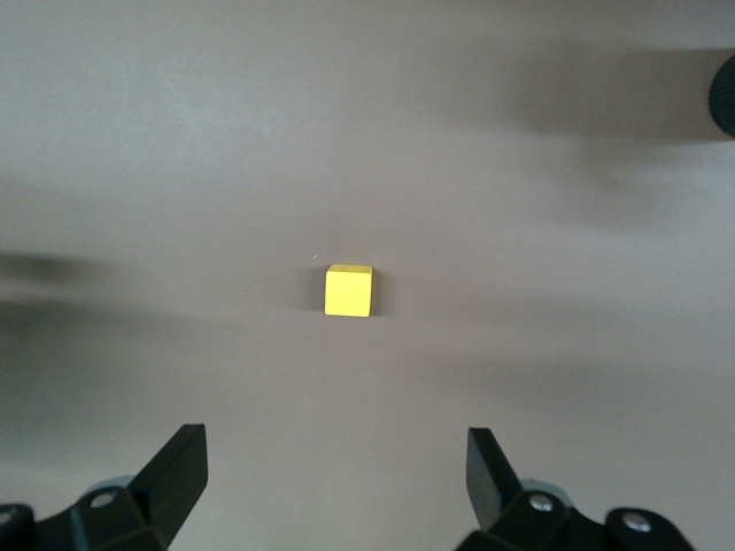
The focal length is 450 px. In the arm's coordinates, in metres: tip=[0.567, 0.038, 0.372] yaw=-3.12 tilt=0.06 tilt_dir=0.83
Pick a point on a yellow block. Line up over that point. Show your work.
Yellow block: pixel (348, 289)
Spot straight below the gripper: (370, 284)
Offset right in the picture: about -0.024 m
Offset up in the picture: about -0.005 m
Picture right, in the arm's axes = (cos(yaw), sin(yaw)) = (cos(-3.12), sin(-3.12)) = (-1.000, -0.022)
Picture up, in the arm's axes = (-sin(yaw), cos(yaw)) = (0.022, -1.000)
Move = offset right * picture right + offset up * picture up = -0.024 * (-1.000, -0.022) + (-0.005) * (0.022, -1.000) = (0.024, 0.006) m
Target = tip + move = (0.567, 0.038) + (0.024, 0.006) = (0.591, 0.044) m
Length of the move = sqrt(0.024^2 + 0.006^2) = 0.025 m
Already lined up (within 0.02 m)? 0.025 >= 0.02, so no
